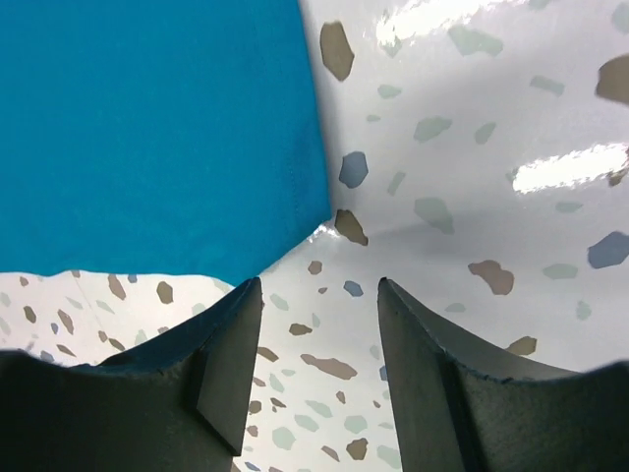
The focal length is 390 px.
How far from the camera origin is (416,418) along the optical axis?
88mm

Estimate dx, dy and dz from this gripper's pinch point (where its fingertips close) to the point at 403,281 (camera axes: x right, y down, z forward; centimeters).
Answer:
(3.8, 0.0, 2.4)

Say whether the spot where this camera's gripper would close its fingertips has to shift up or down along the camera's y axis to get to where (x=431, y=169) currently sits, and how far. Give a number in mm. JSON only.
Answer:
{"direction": "up", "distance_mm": 46}

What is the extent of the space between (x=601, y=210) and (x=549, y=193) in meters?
0.02

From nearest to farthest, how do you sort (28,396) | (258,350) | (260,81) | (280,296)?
(28,396), (260,81), (280,296), (258,350)

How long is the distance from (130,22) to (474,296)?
0.19m

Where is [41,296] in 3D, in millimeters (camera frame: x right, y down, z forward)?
(-205, 40, 278)

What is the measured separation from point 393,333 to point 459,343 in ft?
0.10

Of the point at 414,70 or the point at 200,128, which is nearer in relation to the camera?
the point at 414,70

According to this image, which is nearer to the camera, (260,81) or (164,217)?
(260,81)

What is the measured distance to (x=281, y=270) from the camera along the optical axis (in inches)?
7.64

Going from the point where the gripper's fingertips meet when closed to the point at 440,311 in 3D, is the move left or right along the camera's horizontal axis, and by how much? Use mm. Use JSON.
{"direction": "right", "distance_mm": 54}

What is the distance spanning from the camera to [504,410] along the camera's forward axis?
48 millimetres

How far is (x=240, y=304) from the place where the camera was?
4.44 inches

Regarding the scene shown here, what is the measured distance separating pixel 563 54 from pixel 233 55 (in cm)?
12.1

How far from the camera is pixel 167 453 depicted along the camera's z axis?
0.07 m

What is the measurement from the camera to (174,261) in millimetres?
216

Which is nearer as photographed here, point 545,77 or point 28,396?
point 28,396

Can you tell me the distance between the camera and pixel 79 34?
17.9cm

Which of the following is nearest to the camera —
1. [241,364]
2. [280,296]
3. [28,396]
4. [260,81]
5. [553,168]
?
[28,396]

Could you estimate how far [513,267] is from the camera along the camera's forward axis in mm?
154

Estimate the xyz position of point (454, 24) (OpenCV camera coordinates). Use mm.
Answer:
(44, -73, 129)

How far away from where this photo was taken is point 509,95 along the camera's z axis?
13.1 cm

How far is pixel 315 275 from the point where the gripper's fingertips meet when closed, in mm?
39

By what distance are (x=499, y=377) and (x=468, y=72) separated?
109 mm

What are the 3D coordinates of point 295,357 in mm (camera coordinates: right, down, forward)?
(-15, 64, 214)

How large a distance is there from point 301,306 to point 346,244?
0.04m
